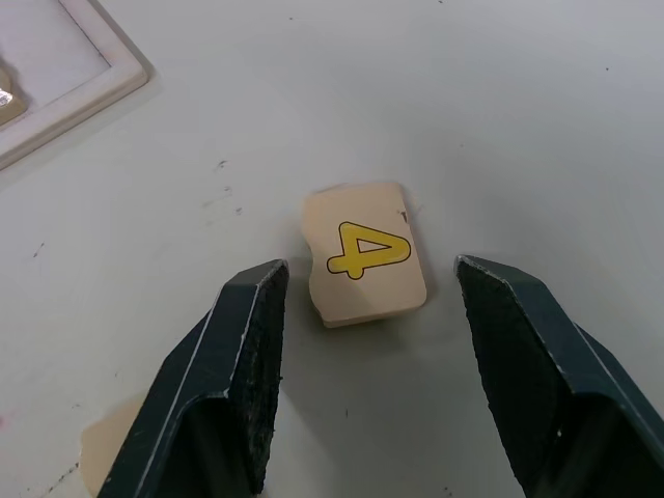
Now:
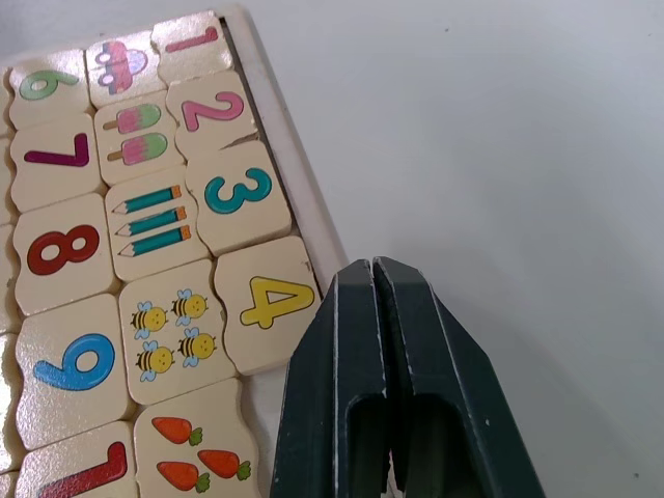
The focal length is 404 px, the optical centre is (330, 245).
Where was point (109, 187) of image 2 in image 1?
out of view
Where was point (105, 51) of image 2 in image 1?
out of view
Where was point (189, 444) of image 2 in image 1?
out of view
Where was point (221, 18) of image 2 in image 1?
out of view
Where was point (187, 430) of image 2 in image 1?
out of view
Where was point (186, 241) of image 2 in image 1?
out of view
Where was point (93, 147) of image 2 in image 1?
out of view
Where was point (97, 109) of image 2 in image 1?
out of view
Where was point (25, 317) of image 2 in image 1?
out of view
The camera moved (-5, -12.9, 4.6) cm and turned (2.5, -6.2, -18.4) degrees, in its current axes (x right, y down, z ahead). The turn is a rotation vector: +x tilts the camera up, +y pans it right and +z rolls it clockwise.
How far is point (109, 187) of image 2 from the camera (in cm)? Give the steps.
In image 1: out of view, so can't triangulate
Depth ≈ 12.9 cm
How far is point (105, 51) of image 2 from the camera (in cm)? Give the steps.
In image 1: out of view, so can't triangulate
Depth ≈ 15.5 cm
